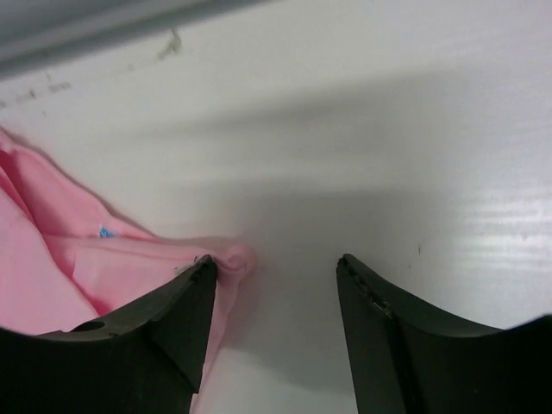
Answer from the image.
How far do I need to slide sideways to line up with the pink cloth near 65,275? Something like 11.5 cm to the left.
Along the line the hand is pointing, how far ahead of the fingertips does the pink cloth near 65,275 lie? Approximately 1.9 cm.
